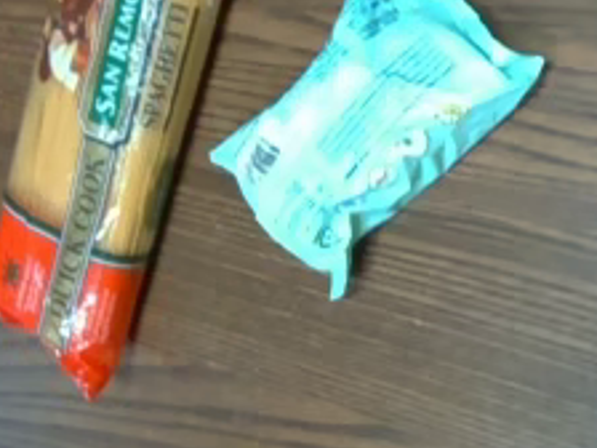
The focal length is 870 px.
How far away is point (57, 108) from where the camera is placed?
405mm

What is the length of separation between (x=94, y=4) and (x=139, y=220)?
0.095m

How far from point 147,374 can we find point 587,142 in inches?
9.62

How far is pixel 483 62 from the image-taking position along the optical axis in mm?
304

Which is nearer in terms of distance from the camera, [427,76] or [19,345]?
[427,76]

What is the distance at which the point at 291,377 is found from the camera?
38.4 centimetres

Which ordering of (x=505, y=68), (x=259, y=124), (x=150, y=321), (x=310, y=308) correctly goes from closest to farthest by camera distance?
(x=505, y=68) → (x=259, y=124) → (x=310, y=308) → (x=150, y=321)

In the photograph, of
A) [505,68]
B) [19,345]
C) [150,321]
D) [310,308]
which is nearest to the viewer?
[505,68]

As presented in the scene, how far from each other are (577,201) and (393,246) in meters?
0.079

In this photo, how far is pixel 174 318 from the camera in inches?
16.60

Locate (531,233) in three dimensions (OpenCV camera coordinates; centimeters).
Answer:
(8.8, 0.3, 31.5)

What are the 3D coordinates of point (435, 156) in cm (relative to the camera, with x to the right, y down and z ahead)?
(5.2, -2.5, 32.0)

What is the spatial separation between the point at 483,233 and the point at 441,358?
0.178ft

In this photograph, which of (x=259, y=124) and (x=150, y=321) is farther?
(x=150, y=321)

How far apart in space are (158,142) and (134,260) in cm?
5.8

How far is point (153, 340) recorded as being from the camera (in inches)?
16.96

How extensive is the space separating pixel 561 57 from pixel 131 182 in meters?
0.195

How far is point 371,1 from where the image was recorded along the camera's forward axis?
324mm

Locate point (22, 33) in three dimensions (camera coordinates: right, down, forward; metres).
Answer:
(-0.139, -0.097, 0.468)

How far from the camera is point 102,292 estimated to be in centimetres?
41.1

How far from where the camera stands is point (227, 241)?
40.0 cm

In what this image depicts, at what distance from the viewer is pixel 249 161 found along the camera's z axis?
352mm

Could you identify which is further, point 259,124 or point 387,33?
point 259,124
